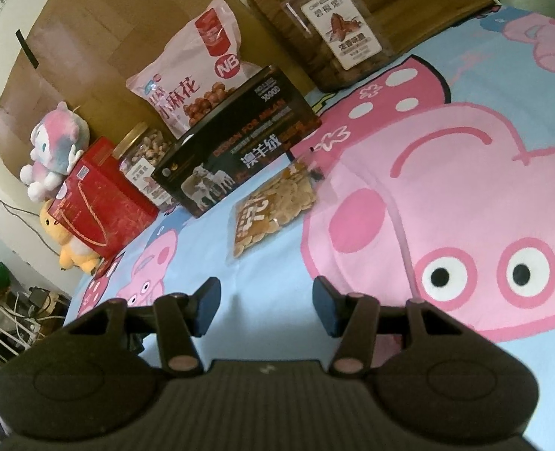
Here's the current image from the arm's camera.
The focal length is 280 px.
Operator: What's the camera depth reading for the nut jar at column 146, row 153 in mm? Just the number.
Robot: 422
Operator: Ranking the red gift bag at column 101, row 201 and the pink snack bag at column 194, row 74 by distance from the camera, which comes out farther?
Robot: red gift bag
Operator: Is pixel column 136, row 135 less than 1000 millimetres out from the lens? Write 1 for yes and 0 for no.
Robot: 1
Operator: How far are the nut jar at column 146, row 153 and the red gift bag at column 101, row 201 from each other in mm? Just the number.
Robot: 146
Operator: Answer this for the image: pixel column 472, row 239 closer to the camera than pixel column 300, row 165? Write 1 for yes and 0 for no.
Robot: 1
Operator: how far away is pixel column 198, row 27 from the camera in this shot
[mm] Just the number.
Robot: 362
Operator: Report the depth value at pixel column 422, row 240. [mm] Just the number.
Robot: 135
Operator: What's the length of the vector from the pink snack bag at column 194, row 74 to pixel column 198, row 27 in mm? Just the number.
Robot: 89
